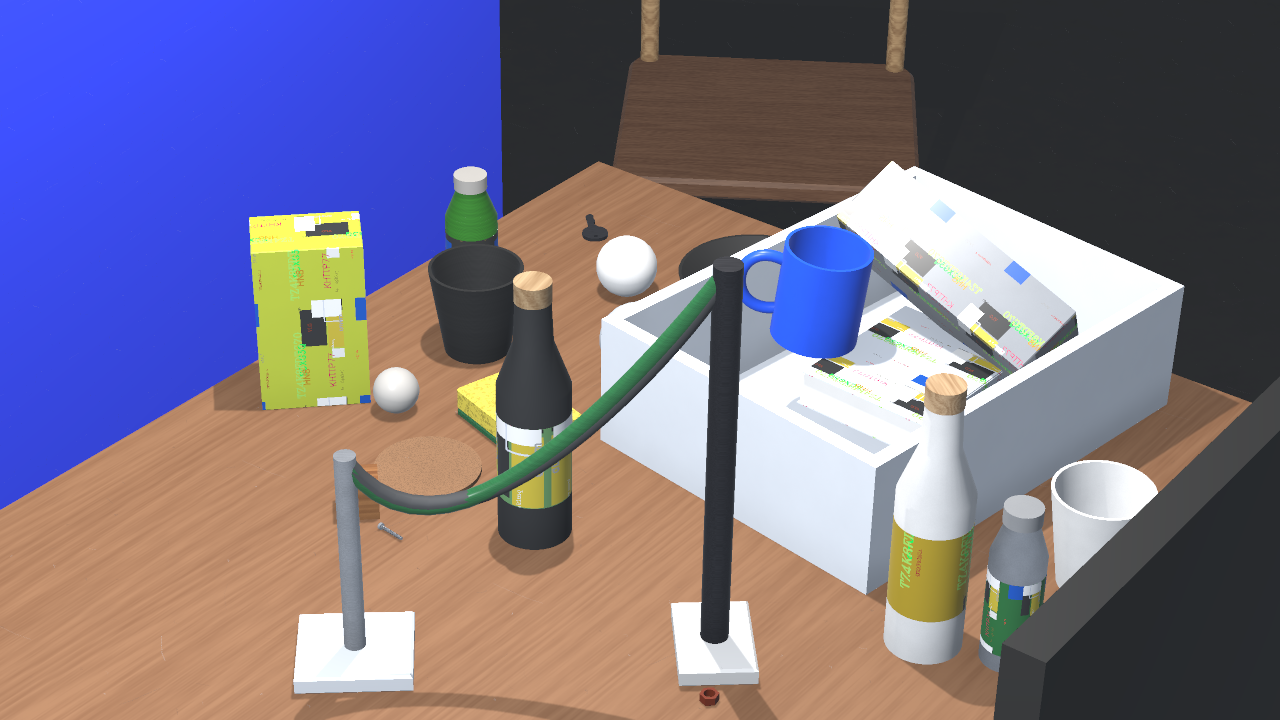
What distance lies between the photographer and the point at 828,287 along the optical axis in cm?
207.4

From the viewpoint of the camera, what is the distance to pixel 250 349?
97.05 inches

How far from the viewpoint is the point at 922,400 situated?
2.072 m

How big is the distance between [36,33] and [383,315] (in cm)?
41.6

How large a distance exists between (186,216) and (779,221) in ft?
7.302

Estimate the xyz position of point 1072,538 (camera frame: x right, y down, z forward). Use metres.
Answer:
(0.332, 0.137, 1.941)

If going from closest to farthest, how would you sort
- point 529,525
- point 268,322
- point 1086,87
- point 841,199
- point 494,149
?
point 529,525
point 268,322
point 494,149
point 841,199
point 1086,87

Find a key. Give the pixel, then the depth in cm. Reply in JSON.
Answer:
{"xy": [594, 230], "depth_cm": 246.1}

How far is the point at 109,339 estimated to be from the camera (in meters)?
2.299

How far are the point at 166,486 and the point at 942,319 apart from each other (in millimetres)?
668

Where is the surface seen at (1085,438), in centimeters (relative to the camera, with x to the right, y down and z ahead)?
(37.6, 6.6, 213.4)

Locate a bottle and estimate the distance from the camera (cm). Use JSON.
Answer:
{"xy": [533, 420], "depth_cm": 195.5}

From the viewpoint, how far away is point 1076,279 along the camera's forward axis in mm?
2222

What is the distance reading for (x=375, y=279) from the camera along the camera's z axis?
258.9cm

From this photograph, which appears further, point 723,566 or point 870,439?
point 870,439

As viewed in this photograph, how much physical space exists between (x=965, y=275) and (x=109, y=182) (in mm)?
754

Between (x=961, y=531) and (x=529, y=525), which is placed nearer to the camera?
(x=961, y=531)

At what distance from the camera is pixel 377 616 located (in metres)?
1.920

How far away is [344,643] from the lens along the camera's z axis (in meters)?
1.887
